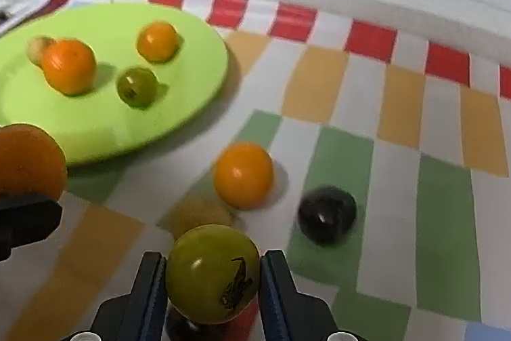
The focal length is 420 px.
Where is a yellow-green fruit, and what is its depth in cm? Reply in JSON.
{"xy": [212, 268], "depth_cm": 10.6}
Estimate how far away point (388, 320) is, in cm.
16.8
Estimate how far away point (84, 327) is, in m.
0.17
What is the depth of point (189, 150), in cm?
25.3
